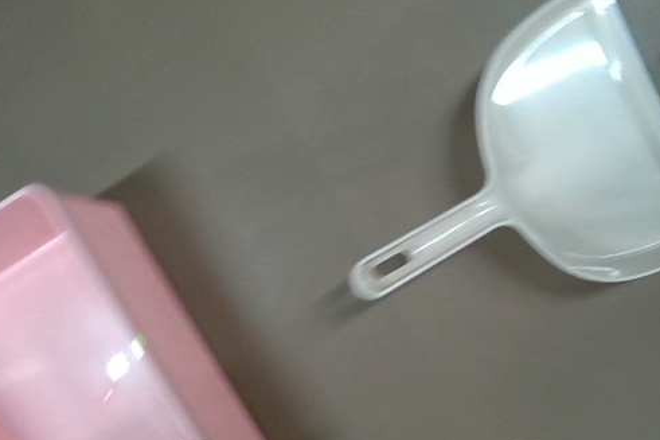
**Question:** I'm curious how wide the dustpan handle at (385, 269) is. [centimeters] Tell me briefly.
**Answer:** In reality, the dustpan handle at (385, 269) is 3 centimeters wide.

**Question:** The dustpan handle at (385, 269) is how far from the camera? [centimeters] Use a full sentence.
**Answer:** The dustpan handle at (385, 269) has a depth from the camera of 46 centimeters.

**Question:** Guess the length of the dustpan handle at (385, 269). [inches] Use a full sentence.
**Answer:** In the real world, the longest dimension of the dustpan handle at (385, 269) is about 6 inches.

